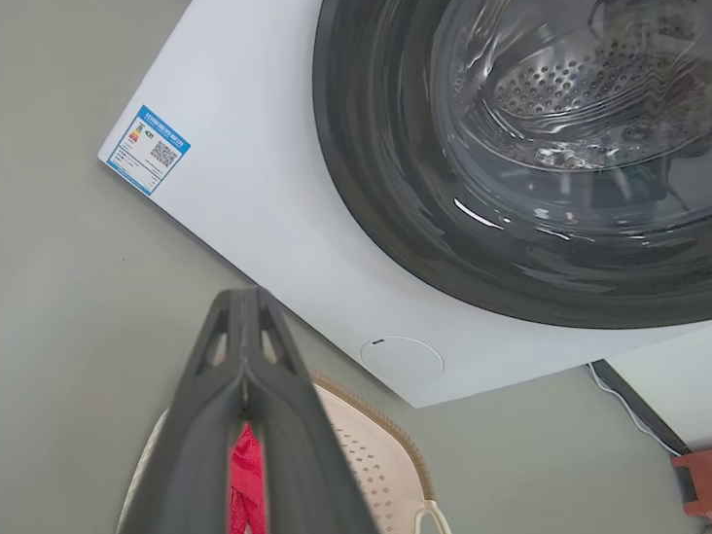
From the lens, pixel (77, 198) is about 49 centimetres away.
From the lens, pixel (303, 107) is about 44 centimetres away.
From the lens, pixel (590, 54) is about 43 centimetres away.
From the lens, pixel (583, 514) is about 100 centimetres away.
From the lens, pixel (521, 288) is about 53 centimetres away.
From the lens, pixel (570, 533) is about 95 centimetres away.
